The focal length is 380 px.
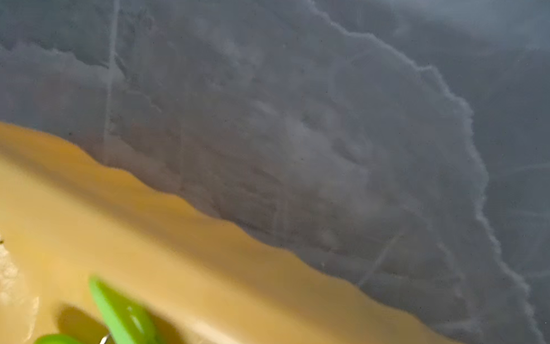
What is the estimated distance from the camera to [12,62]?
11.8 centimetres

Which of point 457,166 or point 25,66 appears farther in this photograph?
point 25,66

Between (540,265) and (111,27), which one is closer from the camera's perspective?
(540,265)

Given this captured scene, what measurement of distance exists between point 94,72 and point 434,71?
94 mm

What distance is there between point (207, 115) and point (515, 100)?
7.8 centimetres

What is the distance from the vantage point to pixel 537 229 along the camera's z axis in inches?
3.48

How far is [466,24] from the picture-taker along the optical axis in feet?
0.302

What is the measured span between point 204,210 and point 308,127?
3.6cm

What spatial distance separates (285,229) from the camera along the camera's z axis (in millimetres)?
101

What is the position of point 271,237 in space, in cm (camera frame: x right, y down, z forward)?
(-0.1, 1.6, 10.1)

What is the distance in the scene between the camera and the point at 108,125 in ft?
0.365

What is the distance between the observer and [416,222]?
94mm

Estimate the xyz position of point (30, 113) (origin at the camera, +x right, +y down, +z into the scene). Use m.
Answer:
(-0.073, -0.016, 0.117)

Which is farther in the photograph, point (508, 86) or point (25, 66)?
point (25, 66)

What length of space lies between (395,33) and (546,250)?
0.204 ft

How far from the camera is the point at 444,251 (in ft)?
0.304

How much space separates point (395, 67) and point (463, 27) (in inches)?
0.73

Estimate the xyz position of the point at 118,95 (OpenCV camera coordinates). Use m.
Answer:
(-0.045, -0.020, 0.111)

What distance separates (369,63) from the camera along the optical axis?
9.7cm

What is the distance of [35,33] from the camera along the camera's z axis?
0.382ft

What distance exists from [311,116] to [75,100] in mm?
70
